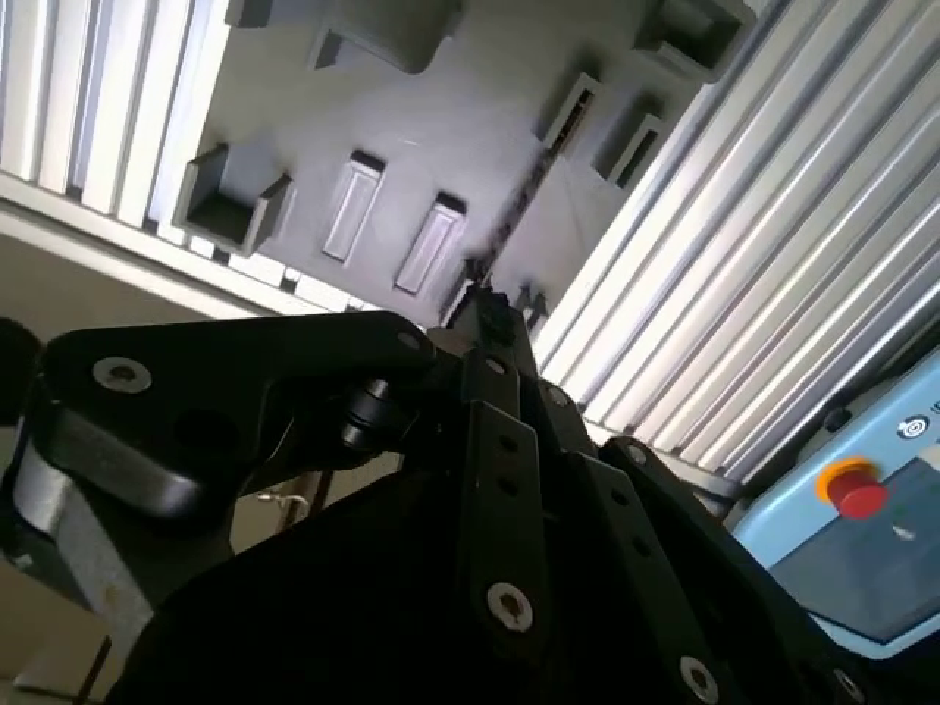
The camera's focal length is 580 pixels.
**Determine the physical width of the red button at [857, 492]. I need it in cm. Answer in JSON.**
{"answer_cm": 2.8}

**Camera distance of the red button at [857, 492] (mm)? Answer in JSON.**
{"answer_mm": 337}

